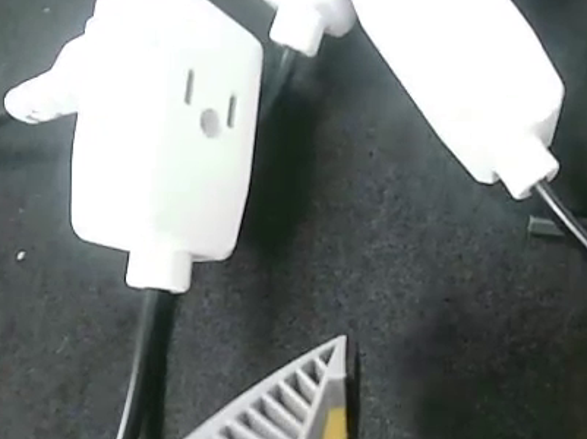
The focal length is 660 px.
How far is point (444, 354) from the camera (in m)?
0.138
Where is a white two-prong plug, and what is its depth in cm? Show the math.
Location: (158, 78)
Endpoints: (72, 223), (249, 35)
Apparent span = √((249 − 72)² + (223 − 35)²) = 258 px
Actual span ≈ 5.1 cm
Depth = focal length × actual span / apparent span = 660 × 5.1 / 258 = 13.0 cm
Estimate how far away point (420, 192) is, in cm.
14.3
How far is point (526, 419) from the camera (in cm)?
13.2
